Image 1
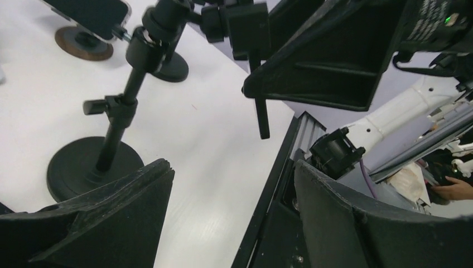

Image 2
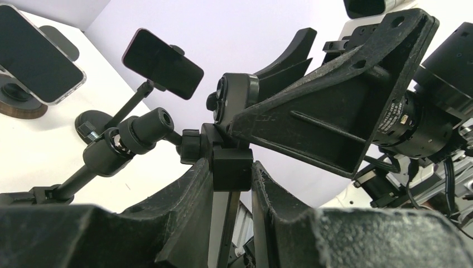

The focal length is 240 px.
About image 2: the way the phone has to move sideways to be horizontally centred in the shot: right.
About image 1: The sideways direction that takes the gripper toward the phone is left.
